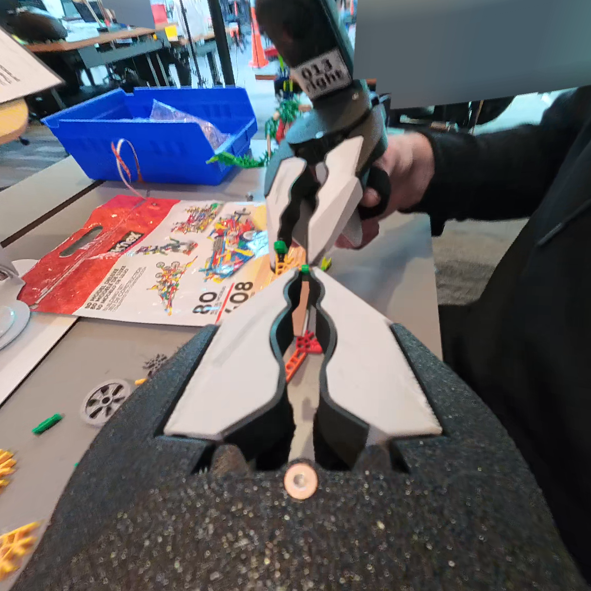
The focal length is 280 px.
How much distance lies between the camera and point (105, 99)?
0.59m

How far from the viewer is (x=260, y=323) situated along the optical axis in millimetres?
97

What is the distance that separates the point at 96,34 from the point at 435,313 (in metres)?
2.58

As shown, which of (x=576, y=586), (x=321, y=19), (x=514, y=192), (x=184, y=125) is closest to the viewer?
(x=576, y=586)

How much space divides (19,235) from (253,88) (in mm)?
4420

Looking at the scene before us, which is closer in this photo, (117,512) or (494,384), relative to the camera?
(117,512)

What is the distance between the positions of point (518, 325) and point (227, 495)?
0.26m

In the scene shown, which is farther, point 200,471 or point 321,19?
point 321,19

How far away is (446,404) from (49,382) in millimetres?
326

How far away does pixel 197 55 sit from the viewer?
8.918 feet

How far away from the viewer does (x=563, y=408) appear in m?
0.18

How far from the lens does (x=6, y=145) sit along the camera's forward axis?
3.04m

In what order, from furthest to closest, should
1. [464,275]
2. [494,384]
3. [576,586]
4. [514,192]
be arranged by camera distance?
[464,275], [514,192], [494,384], [576,586]

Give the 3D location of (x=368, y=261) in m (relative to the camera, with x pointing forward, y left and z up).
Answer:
(0.342, -0.090, 0.041)

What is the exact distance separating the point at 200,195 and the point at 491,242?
1.55 m

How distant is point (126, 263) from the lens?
0.36 metres

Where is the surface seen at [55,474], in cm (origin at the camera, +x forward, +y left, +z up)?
(20.7, 17.1, -12.9)

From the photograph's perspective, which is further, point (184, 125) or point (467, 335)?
point (184, 125)

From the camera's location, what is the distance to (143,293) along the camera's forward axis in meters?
0.32

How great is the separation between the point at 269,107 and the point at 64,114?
11.085 ft

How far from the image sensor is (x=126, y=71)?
104.19 inches

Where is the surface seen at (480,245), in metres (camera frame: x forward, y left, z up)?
(1.455, -0.985, 0.263)

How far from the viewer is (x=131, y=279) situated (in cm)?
33.8
